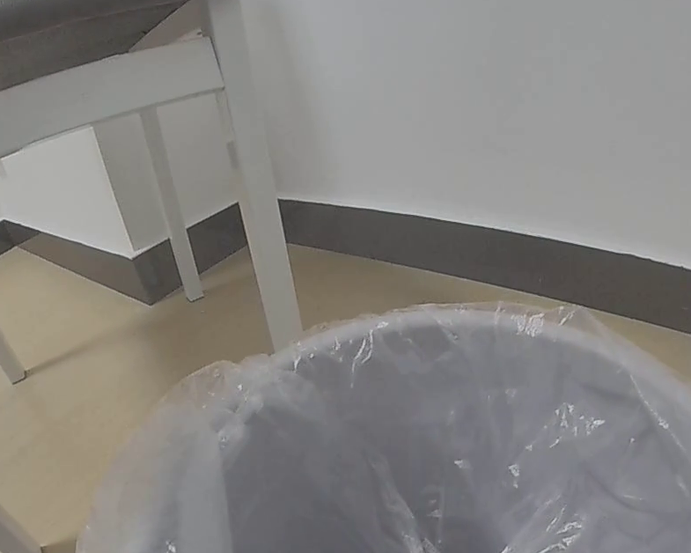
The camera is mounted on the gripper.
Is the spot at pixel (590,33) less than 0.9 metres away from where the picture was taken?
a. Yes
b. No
a.
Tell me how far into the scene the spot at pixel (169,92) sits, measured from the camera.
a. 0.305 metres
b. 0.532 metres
a.
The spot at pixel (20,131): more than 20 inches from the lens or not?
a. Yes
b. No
b.
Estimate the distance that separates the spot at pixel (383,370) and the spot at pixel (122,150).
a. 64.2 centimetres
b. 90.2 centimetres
a.
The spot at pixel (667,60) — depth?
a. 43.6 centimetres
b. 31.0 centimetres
a.
